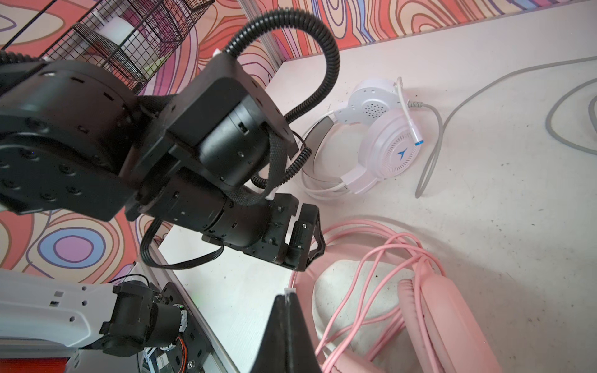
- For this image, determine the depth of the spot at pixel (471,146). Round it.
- Its depth is about 30 cm.
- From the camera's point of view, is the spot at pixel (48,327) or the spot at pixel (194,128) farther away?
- The spot at pixel (48,327) is deeper.
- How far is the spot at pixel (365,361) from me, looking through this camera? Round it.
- Roughly 18 cm.
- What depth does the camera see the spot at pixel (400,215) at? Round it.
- Maybe 30 cm.
